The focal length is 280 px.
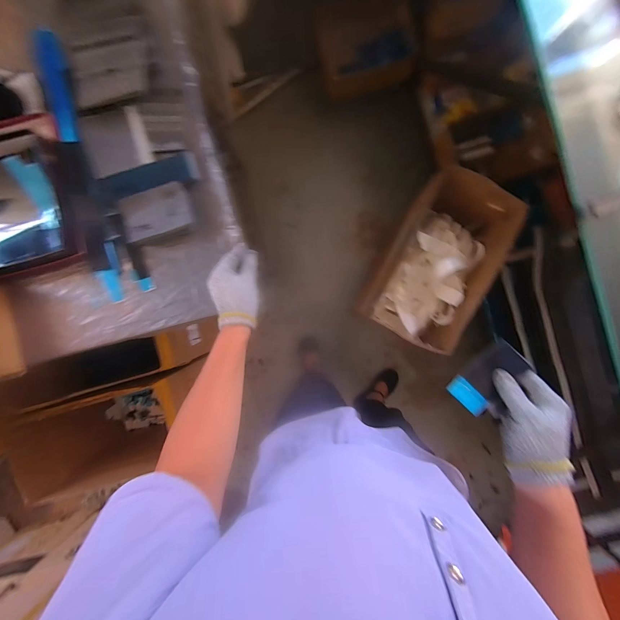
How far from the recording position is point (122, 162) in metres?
0.56

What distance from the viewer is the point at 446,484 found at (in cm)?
32.5

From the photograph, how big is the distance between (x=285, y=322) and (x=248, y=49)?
1.17m

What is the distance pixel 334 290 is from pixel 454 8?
3.842 feet

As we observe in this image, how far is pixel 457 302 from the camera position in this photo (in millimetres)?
880

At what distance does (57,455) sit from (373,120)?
6.200ft

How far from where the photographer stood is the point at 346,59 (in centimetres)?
122.4

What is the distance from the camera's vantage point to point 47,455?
2.959ft

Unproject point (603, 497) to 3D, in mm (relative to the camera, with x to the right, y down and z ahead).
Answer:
(1270, 812, 1200)

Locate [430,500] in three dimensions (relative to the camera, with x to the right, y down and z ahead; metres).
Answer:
(0.119, 0.190, 0.275)

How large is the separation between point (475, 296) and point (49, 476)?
147.4 cm

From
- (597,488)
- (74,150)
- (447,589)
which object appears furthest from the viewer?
(597,488)

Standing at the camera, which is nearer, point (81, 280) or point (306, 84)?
point (81, 280)

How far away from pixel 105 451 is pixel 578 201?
164.2 cm

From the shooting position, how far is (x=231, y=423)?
0.39 m

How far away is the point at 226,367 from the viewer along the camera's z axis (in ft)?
1.30

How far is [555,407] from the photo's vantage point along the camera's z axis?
12.98 inches

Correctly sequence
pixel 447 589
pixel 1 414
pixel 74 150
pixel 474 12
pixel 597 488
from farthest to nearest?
pixel 597 488
pixel 474 12
pixel 1 414
pixel 74 150
pixel 447 589

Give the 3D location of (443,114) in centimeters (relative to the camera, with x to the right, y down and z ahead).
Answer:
(57.1, -83.7, 119.0)

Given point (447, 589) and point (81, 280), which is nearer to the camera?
point (447, 589)

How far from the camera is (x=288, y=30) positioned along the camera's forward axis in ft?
3.75

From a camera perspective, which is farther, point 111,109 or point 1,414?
point 1,414

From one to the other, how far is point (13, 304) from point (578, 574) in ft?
3.22
